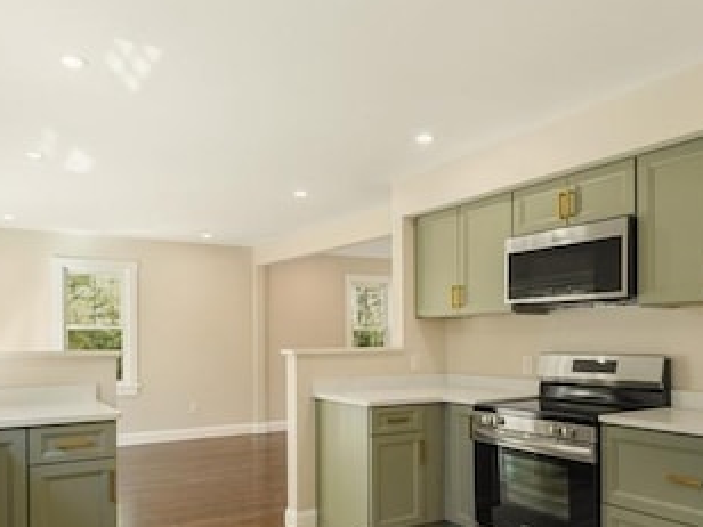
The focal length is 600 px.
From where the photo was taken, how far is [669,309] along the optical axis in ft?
10.9

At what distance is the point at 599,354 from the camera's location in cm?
355

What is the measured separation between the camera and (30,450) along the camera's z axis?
2438 mm

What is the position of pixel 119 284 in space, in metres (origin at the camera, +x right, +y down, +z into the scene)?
(-2.73, 0.26, 6.78)

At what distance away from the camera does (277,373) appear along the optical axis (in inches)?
301

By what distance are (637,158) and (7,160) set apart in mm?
3830

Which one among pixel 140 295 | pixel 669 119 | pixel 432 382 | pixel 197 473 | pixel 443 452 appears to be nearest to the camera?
pixel 669 119

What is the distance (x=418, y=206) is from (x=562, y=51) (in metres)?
1.74

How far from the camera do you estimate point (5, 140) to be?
3.59 m

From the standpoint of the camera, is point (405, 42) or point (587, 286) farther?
point (587, 286)

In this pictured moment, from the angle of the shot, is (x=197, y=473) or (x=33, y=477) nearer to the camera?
(x=33, y=477)

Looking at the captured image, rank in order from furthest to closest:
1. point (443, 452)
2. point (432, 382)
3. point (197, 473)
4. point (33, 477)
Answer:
point (197, 473) → point (432, 382) → point (443, 452) → point (33, 477)

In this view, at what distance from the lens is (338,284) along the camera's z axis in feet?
27.0

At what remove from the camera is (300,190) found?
4949 mm

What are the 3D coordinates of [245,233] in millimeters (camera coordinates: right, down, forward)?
(-1249, -307, 6836)

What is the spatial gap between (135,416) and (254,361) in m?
1.62

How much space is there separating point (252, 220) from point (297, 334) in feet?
7.54

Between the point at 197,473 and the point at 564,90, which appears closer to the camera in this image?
the point at 564,90

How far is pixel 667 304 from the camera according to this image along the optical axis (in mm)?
3067

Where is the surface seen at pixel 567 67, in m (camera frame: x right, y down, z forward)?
(0.94, -0.85, 2.90)

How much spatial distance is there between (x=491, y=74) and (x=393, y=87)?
0.45 meters

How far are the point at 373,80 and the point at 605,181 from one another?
134cm

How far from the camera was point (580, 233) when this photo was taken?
3325 mm
